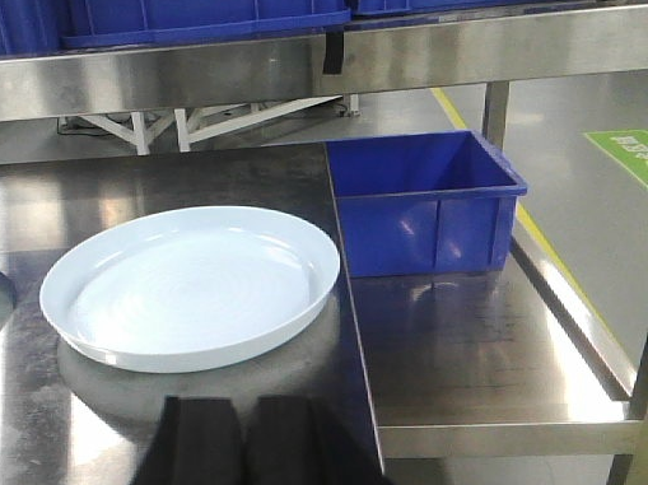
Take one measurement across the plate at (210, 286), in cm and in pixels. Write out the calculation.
Real size ≈ 17.4 cm
Opposite edges: (45, 314), (338, 265)
Size in the image = √((338 − 45)² + (314 − 265)²) = 297 px
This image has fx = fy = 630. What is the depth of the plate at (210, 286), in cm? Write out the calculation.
Distance = focal length × real size / size in the image = 630 × 17.4 / 297 = 36.9 cm
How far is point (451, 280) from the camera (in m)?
1.15
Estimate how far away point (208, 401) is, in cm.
11.0
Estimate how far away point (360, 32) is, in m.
0.57
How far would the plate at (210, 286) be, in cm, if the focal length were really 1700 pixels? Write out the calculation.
Distance = focal length × real size / size in the image = 1700 × 17.4 / 297 = 99.6 cm
